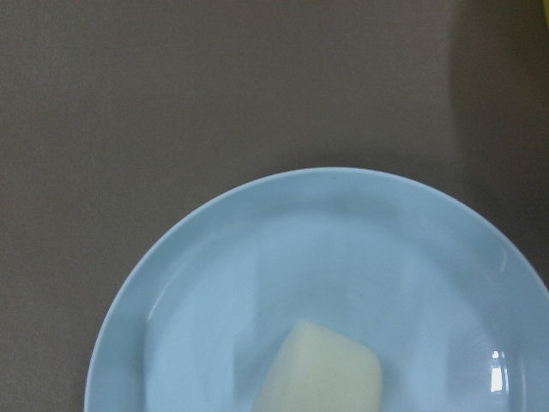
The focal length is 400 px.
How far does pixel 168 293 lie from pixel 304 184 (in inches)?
2.76

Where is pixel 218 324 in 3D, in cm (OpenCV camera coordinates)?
(-2.3, 4.8, 16.4)

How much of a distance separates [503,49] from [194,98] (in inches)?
5.32

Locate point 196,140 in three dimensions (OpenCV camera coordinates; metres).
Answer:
(-0.033, -0.029, 0.169)

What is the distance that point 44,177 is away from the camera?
168 millimetres

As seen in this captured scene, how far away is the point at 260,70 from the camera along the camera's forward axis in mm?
170

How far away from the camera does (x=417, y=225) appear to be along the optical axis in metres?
0.161

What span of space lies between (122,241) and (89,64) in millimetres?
76

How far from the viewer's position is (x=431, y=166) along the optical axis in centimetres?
17.0

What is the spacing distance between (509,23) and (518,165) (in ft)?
0.203

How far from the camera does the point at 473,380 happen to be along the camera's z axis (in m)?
0.164

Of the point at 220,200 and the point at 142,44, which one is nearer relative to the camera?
the point at 220,200

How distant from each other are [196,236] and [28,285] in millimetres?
77

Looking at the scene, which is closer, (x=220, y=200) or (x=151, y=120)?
(x=220, y=200)

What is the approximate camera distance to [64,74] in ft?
0.554

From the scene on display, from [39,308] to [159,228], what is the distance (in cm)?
6.0

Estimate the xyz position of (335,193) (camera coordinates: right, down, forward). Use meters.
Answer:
(0.024, -0.006, 0.157)

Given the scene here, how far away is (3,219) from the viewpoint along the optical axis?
0.548 feet

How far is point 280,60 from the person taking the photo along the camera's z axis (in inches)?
6.71

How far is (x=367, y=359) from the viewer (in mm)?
158
